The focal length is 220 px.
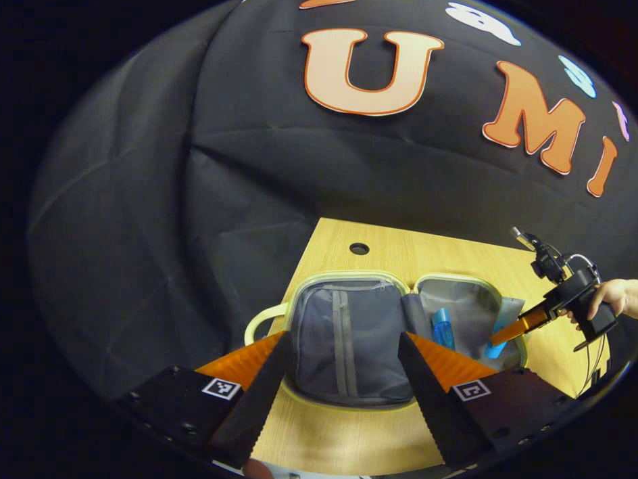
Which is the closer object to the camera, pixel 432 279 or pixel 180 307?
pixel 432 279

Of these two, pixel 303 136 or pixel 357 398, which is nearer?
pixel 357 398

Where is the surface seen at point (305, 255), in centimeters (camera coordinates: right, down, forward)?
(-3.8, 4.9, 58.4)

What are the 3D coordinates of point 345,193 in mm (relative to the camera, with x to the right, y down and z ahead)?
(74, -150, 599)

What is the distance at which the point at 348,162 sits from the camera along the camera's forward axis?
0.52 meters

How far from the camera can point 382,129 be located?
43.1cm

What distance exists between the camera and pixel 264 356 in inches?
4.23

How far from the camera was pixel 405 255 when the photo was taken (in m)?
0.59

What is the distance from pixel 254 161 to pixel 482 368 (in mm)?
637

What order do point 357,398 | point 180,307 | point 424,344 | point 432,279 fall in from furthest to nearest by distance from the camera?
point 180,307
point 432,279
point 357,398
point 424,344

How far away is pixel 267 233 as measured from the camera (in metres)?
0.70

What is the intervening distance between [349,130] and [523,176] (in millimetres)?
532

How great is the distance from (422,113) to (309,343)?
1.905 ft

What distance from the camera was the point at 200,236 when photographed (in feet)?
2.12

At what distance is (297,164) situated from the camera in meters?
0.55

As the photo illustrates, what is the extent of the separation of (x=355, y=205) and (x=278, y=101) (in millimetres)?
397

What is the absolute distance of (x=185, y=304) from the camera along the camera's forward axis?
1.997ft
